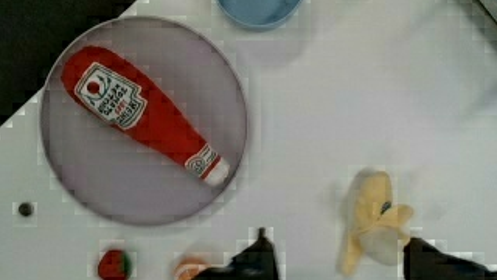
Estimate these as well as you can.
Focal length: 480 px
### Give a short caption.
Ketchup bottle on a round plate

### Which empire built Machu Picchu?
The Inca Empire

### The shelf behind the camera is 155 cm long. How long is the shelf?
The shelf is 155 cm long.

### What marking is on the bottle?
It has a pale label with dark lettering on it.

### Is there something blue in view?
Yes, at the top edge.

### need width of the round grey plate @ (84,178)
Answer in a sentence.
It measures about 24.9cm.

